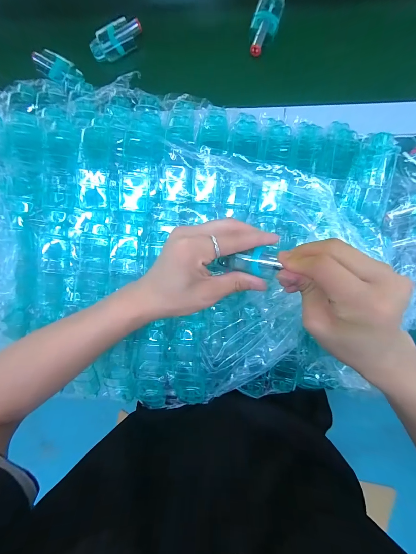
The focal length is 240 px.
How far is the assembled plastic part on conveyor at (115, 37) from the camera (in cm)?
32.1
